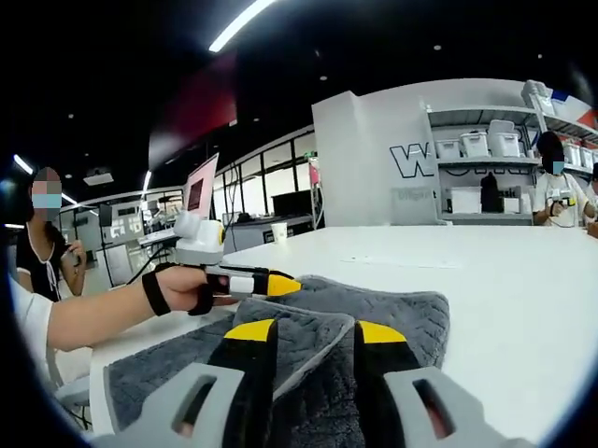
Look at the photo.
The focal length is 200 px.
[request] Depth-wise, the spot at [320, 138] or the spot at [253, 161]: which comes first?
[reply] It's the spot at [320, 138].
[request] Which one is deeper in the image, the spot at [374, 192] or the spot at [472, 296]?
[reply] That's the spot at [374, 192].
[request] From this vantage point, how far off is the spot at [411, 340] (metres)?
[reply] Depth: 0.15 m.
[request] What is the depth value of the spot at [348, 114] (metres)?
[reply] Roughly 2.41 m.
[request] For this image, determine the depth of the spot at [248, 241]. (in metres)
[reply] That's 2.42 m.
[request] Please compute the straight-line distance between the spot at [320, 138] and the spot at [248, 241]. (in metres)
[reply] 1.84 m or so.
